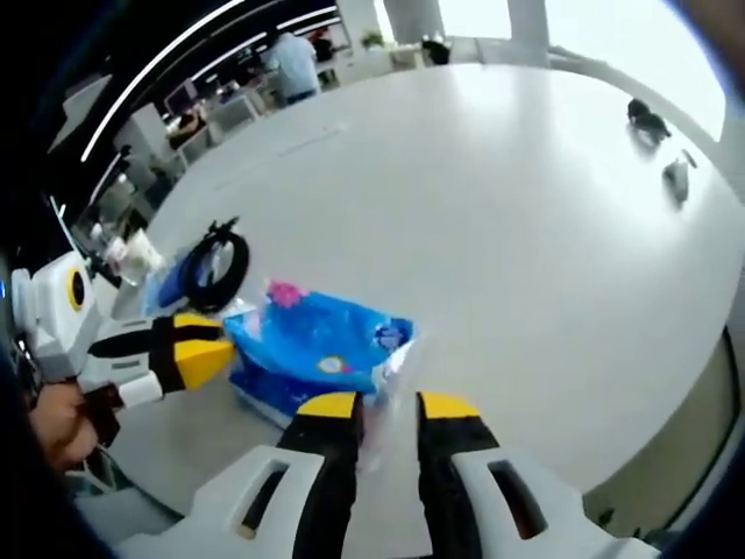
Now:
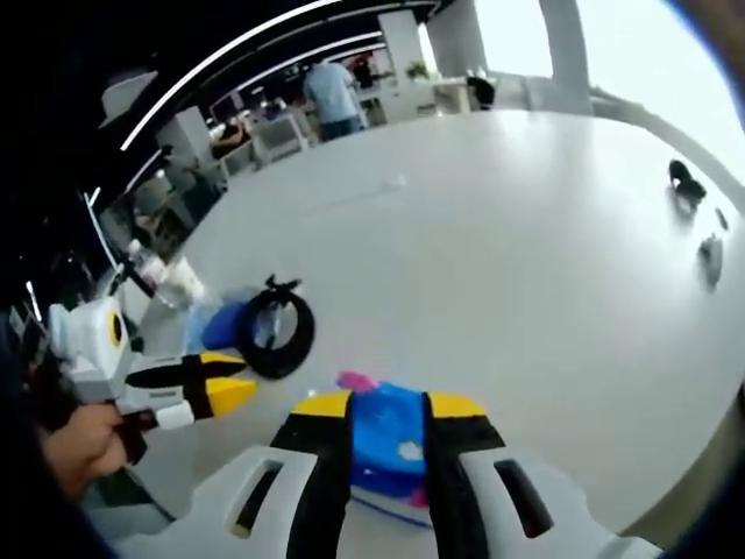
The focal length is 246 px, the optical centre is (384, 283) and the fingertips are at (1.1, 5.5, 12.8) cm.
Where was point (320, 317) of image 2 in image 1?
[257, 249]
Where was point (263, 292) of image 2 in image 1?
[205, 237]
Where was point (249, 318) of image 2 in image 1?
[194, 265]
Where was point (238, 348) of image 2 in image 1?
[186, 295]
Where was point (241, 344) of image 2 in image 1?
[187, 289]
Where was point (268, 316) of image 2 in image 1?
[210, 258]
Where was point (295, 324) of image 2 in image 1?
[231, 257]
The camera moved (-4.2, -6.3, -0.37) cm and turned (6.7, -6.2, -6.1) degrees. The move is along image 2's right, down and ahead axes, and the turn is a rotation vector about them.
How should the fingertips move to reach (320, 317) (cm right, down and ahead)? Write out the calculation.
Same point in image 1: (257, 249)
Lens distortion: too large to triangulate
Depth ≈ 27.9 cm
Right of the camera = (x - centre x) · depth / focal length = (320 - 384) · 27.9 / 246 = -7.3 cm
Down from the camera = (y - centre y) · depth / focal length = (317 - 283) · 27.9 / 246 = 3.9 cm
From the fingertips = (right, down, depth) - fingertips = (-7.3, 3.9, 27.9) - (1.1, 5.5, 12.8) = (-8.4, -1.6, 15.1) cm
Is that point where the fingertips would close? no
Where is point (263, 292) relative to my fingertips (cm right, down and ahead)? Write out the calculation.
Same point in image 1: (205, 237)
Lens distortion: too large to triangulate
Depth ≈ 28.9 cm
Right of the camera ≈ -15.4 cm
Down from the camera ≈ 1.2 cm
From the fingertips = (right, down, depth) - fingertips = (-15.4, 1.2, 28.9) - (1.1, 5.5, 12.8) = (-16.5, -4.3, 16.1) cm
Is that point where the fingertips would close? no
